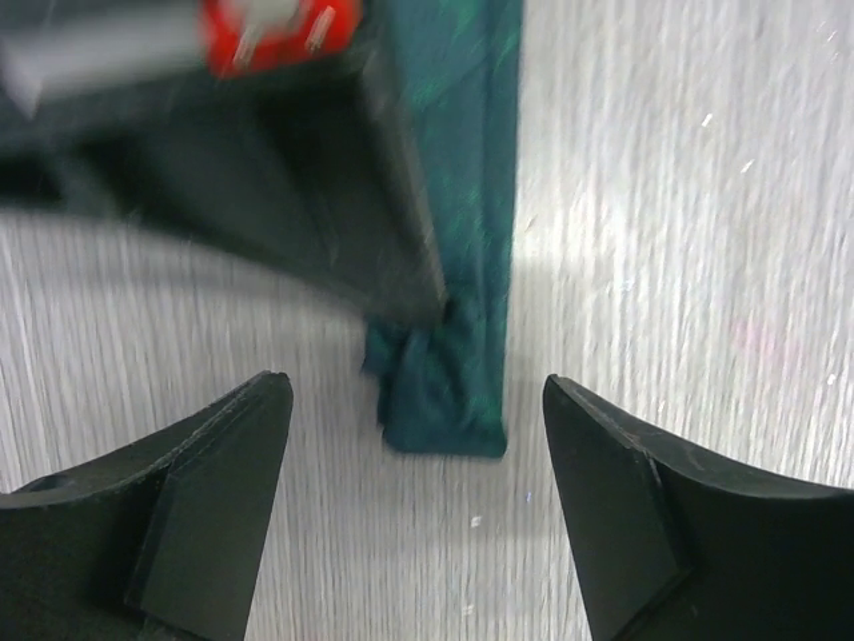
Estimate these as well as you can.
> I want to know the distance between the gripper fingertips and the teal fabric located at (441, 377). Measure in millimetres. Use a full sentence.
The straight-line distance between the gripper tips and the teal fabric located at (441, 377) is 14 millimetres.
